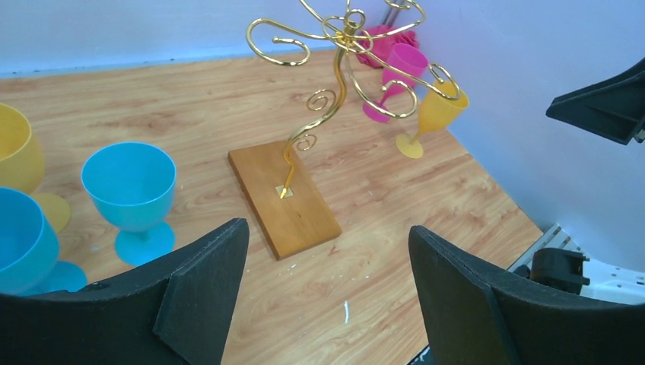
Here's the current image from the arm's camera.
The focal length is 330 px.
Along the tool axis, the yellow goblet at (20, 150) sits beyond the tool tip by 14 cm.
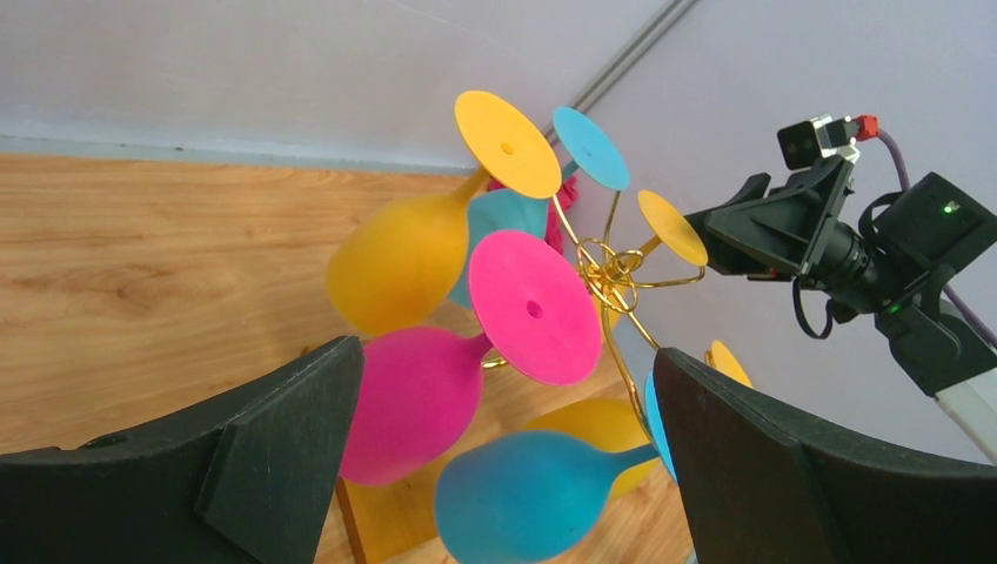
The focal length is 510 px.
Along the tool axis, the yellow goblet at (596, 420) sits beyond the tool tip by 10 cm.
